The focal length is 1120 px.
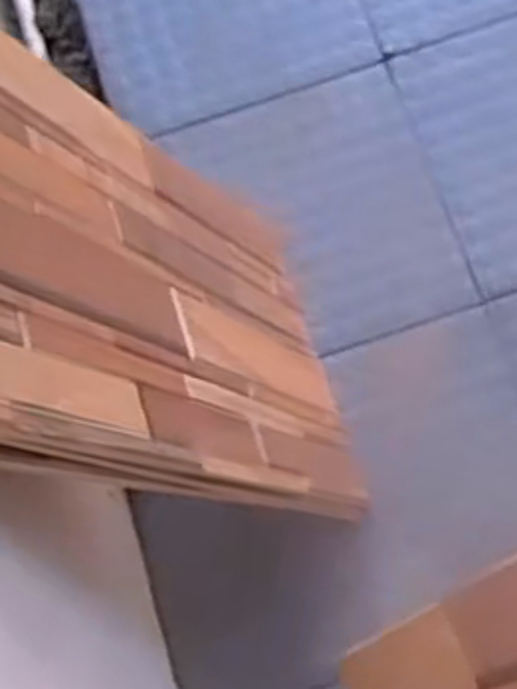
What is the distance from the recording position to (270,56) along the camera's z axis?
1.255 metres

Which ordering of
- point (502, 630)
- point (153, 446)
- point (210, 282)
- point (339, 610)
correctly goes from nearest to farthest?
point (502, 630) < point (153, 446) < point (210, 282) < point (339, 610)

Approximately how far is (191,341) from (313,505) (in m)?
0.208

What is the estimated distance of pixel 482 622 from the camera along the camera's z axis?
0.639 m

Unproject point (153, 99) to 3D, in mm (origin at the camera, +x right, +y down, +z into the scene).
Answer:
(-117, -272, 1262)

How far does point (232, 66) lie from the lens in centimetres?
126.2

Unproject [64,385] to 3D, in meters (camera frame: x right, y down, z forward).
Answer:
(-0.106, 0.022, 0.616)

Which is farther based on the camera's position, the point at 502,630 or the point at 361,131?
the point at 361,131

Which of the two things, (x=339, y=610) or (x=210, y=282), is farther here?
(x=339, y=610)

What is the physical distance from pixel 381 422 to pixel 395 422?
0.014 meters

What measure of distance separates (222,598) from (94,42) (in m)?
0.662

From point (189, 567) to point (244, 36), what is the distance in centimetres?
60.1

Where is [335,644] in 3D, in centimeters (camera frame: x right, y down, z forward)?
(7.2, 27.9, 103.5)

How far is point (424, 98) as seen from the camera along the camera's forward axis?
1215 millimetres

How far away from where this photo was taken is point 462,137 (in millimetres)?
1195

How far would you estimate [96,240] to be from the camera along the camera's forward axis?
29.29 inches

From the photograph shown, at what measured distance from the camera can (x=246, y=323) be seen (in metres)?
0.967

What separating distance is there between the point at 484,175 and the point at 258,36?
304 mm

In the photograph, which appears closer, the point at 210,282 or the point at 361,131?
the point at 210,282

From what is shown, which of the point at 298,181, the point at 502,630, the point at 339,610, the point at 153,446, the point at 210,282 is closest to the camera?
the point at 502,630

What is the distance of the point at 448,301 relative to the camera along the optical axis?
1136mm

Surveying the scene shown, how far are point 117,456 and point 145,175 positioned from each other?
0.964 feet

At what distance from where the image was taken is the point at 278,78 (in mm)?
1249
